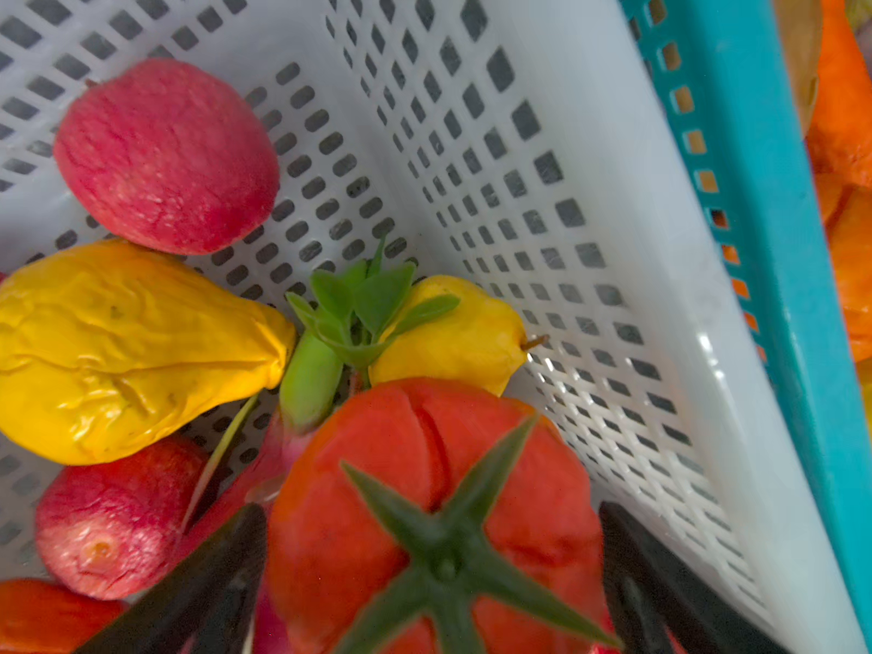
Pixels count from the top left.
Input: Determine if the yellow pear at (117, 350) is positioned left of the end effector.
Output: yes
Input: Sideways adjustment for the red-orange tomato at (382, 453)?
Output: left: 8 mm
Input: What's the approach distance from the fingertips to the yellow pear at (117, 350)?
Output: roughly 28 mm
Input: Please tell me if, in the camera image, the end effector must shift up or down to be aimed at the red-orange tomato at (382, 453).
Output: up
